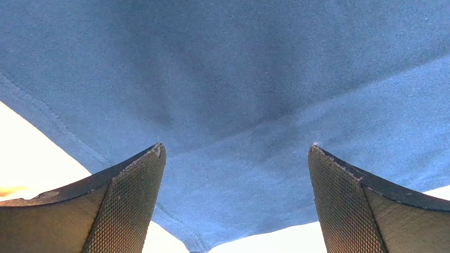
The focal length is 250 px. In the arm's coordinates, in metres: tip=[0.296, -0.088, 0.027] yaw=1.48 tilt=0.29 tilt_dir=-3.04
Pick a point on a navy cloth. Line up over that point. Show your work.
Navy cloth: pixel (247, 65)
Where the gripper would land: (237, 130)
Offset right in the picture ≈ 0.006 m
Offset up in the picture ≈ 0.047 m
Picture right, in the arm's axes = (cos(yaw), sin(yaw)) = (cos(1.48), sin(1.48)) = (0.091, 0.996)
Picture up, in the arm's axes = (-sin(yaw), cos(yaw)) = (-0.996, 0.091)
Move = offset right · picture right + offset up · picture up = 0.006 · (0.091, 0.996) + 0.047 · (-0.996, 0.091) = (-0.046, 0.010) m
New position = tip + move = (0.296, -0.088) + (-0.046, 0.010) = (0.250, -0.078) m
Distance to move = √((-0.046)² + 0.010²) = 0.047 m
Lined up before moving (within 0.02 m)? 0.047 ≥ 0.02, so no
